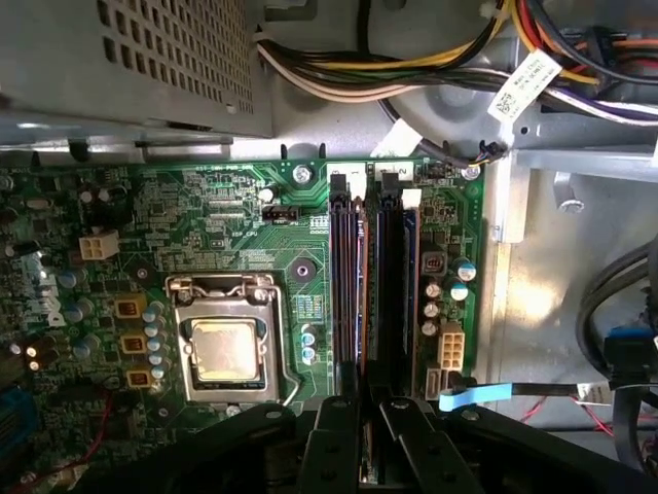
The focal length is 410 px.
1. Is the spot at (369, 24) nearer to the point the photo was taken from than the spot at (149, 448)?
Yes
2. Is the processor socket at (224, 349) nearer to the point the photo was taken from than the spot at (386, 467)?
No
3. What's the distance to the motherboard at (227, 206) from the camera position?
18.0 centimeters
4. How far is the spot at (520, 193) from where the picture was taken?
18.1 centimeters
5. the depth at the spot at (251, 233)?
18.3 centimeters
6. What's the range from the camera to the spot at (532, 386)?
19.0 centimeters
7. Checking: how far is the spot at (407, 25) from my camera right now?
16.9 centimeters
